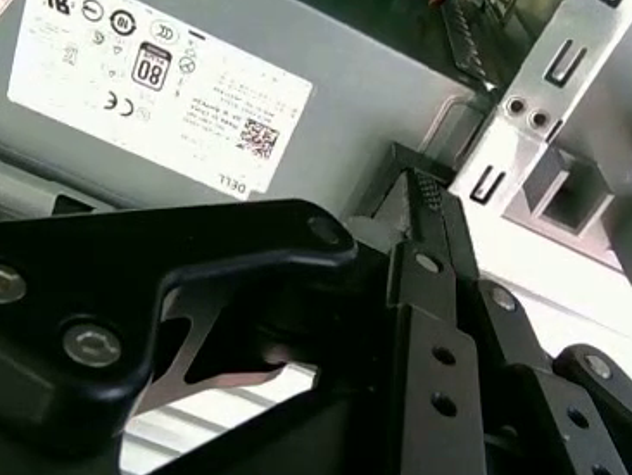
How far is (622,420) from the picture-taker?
0.332 feet

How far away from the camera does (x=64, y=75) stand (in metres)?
0.20

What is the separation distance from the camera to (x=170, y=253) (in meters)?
0.10

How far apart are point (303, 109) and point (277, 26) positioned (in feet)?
0.08

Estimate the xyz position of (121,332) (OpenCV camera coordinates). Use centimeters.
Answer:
(-2.2, 1.1, 7.8)

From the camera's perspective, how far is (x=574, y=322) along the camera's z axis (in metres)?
0.41

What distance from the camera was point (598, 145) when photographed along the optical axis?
1.132 feet

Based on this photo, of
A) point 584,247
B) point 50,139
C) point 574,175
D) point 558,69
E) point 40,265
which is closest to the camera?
point 40,265

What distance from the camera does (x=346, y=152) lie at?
0.649ft

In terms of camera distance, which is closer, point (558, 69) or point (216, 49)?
point (558, 69)

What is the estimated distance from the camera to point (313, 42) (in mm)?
184

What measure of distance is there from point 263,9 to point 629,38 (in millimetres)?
215

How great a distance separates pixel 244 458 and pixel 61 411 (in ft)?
0.06

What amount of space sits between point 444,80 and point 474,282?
0.08m

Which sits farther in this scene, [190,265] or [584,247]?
[584,247]

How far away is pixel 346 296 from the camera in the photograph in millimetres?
114

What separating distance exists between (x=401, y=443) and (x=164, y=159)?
150 millimetres

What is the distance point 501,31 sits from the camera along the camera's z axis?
10.09 inches

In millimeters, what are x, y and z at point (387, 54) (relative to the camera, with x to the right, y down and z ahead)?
(19, -49, 183)

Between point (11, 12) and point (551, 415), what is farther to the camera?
point (11, 12)

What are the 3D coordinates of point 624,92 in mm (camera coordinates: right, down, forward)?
(153, -72, 330)

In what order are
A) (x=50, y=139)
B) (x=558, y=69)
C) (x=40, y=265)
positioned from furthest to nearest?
(x=50, y=139)
(x=558, y=69)
(x=40, y=265)

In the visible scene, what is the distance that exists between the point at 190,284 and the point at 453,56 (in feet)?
0.46
